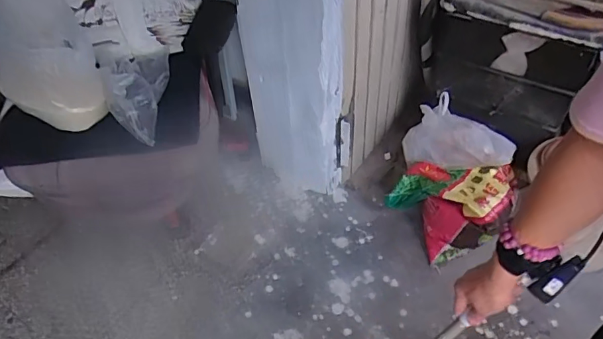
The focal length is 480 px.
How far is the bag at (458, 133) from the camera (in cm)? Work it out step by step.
Edges: (402, 146), (516, 146)
Actual size ~ 35.7 cm
Apparent size = 516 - 402 = 114 px
Distance from the camera = focal length * actual size / apparent size = 480 * 35.7 / 114 = 150.3 cm
